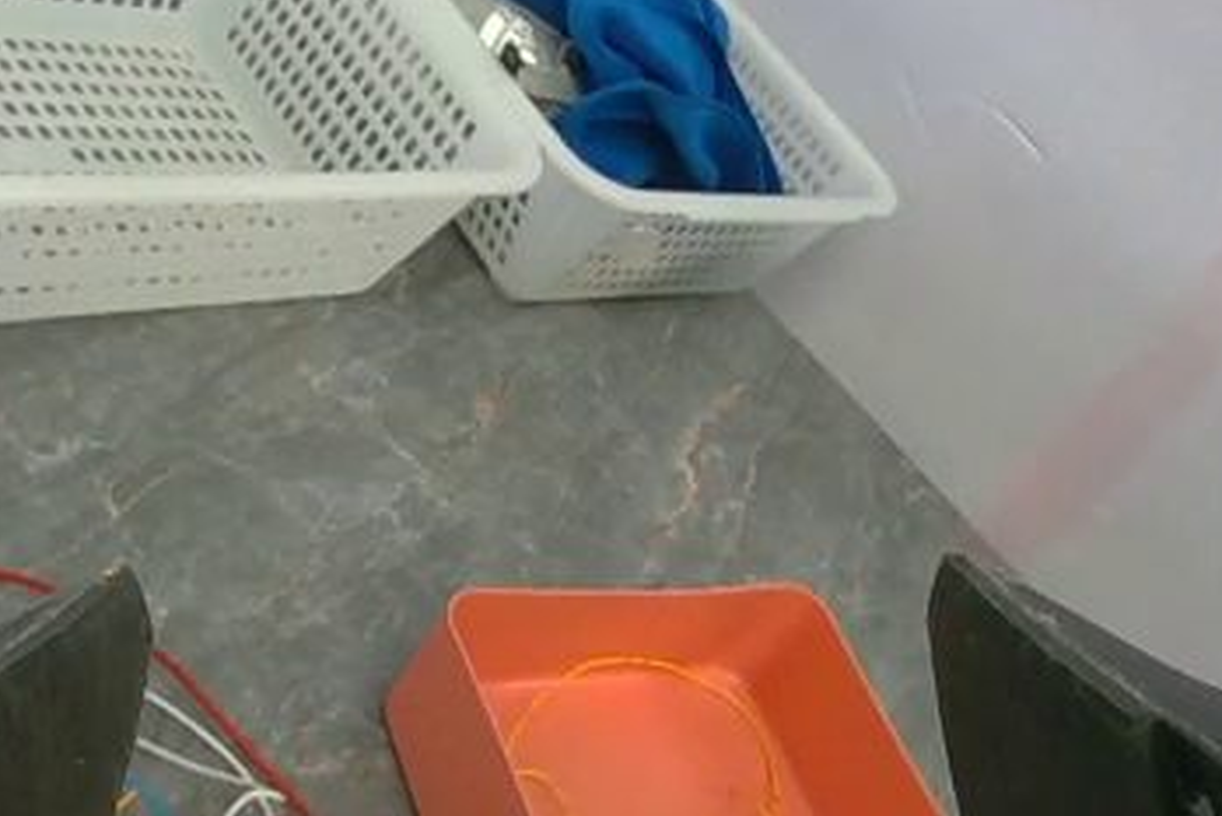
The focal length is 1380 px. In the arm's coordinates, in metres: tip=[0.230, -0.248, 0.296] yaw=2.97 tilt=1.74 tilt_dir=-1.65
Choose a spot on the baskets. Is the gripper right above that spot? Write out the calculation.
Baskets: at (5, 253)
Spot straight below the gripper: below the image
Offset right in the image ≈ -0.098 m
Offset up in the image ≈ 0.295 m
Image right, in the arm's axes = (cos(yaw), sin(yaw)) = (cos(2.97), sin(2.97)) = (-0.985, 0.171)
Image up, in the arm's axes = (-sin(yaw), cos(yaw)) = (-0.171, -0.985)
Move = offset right × image right + offset up × image up = -0.098 × (-0.985, 0.171) + 0.295 × (-0.171, -0.985) = (0.046, -0.307) m
New position = tip + move = (0.230, -0.248) + (0.046, -0.307) = (0.276, -0.555) m
Length of the move = √(0.046² + (-0.307)²) = 0.310 m
Lined up (within 0.02 m)? 0.310 ≥ 0.02, so no
